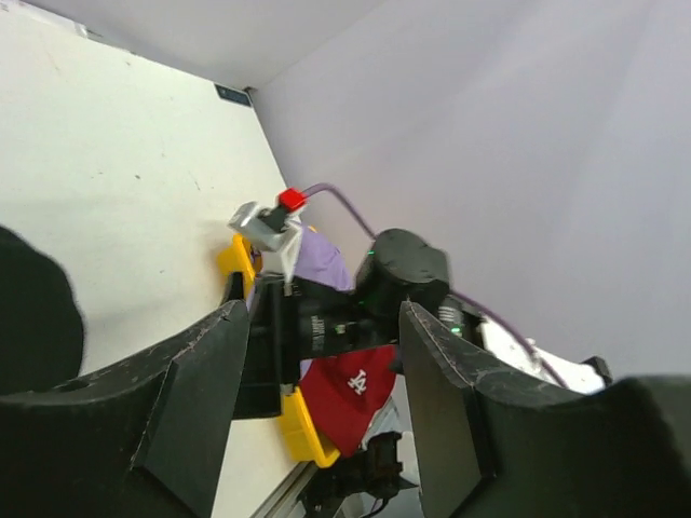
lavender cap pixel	column 325, row 260
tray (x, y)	column 297, row 426
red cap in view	yes
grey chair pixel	not in this picture
